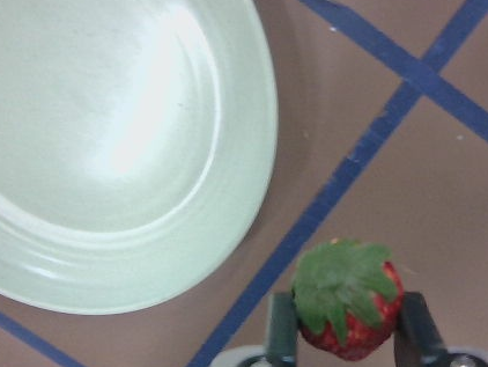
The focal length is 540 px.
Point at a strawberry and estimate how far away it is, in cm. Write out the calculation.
Position in the image: (347, 287)
Opposite edges: (337, 355), (354, 242)
Apparent size = √((354 - 337)² + (355 - 242)²) = 114 px
True size ≈ 3.1 cm
Depth = focal length × true size / apparent size = 540 × 3.1 / 114 = 14.7 cm
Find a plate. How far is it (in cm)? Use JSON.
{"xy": [103, 90], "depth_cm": 24.1}
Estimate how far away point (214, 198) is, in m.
0.242
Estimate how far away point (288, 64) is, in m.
0.232
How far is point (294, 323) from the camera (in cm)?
13.5
